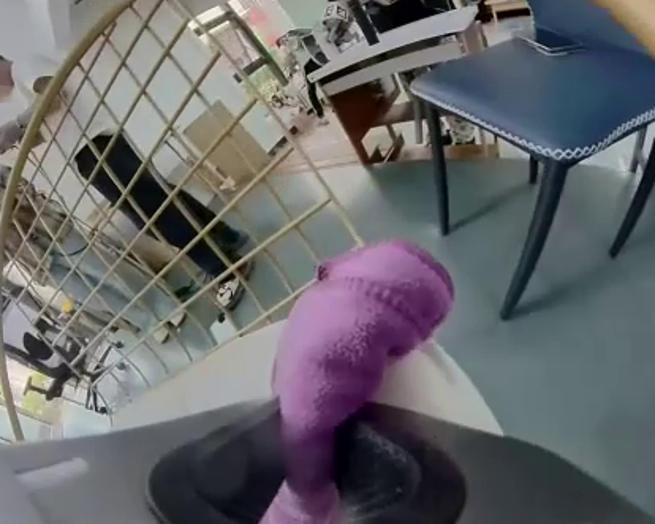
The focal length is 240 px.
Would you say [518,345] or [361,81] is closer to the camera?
[518,345]

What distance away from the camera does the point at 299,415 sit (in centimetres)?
7.9

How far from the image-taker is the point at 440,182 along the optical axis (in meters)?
0.535

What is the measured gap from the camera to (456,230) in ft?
2.132

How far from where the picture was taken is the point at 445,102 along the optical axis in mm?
312

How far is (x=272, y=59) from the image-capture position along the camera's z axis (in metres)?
2.802

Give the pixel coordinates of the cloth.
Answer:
[355,325]

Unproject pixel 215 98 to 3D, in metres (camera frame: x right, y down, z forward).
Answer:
(-1.222, -1.863, 2.277)

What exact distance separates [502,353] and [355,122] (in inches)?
40.92

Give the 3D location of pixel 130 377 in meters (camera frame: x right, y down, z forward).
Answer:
(-1.376, 0.792, 1.250)

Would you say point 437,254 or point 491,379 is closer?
point 491,379

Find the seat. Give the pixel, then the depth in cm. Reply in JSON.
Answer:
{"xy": [190, 390], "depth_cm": 19.4}

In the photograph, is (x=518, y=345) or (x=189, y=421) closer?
(x=189, y=421)

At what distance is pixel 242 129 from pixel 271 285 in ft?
7.674

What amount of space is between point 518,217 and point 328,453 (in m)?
0.745

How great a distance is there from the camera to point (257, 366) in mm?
176

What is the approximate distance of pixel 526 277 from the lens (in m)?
0.335

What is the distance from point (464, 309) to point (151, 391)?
613 millimetres

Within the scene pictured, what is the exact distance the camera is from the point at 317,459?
8.0 centimetres
